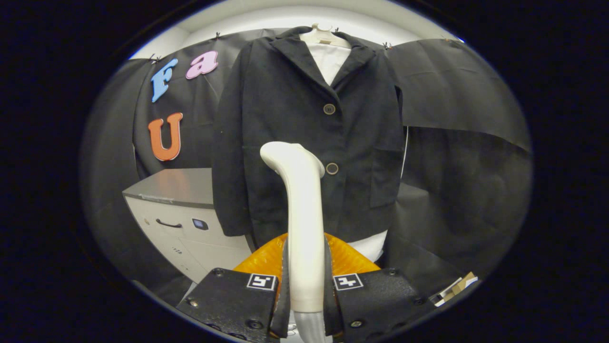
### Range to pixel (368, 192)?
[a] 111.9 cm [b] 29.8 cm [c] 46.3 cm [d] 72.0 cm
[b] 29.8 cm

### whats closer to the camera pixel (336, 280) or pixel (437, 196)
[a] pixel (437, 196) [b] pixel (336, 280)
[b] pixel (336, 280)

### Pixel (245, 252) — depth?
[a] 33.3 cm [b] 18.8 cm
[a] 33.3 cm

